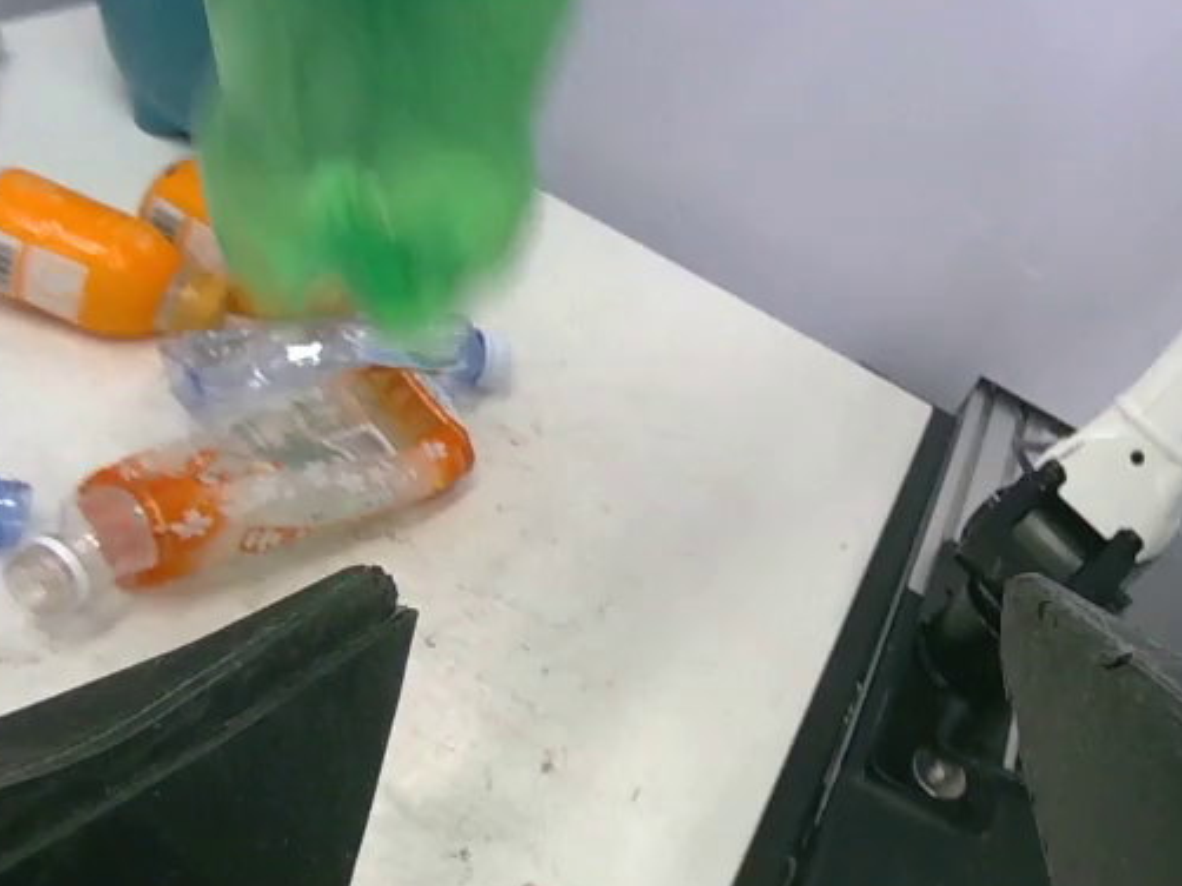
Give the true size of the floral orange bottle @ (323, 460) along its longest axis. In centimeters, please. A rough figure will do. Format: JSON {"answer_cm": 21}
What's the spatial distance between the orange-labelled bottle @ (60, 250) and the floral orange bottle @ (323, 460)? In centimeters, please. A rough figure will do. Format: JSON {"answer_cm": 17}
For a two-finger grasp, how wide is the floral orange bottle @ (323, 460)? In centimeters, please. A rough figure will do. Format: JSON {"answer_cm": 6}
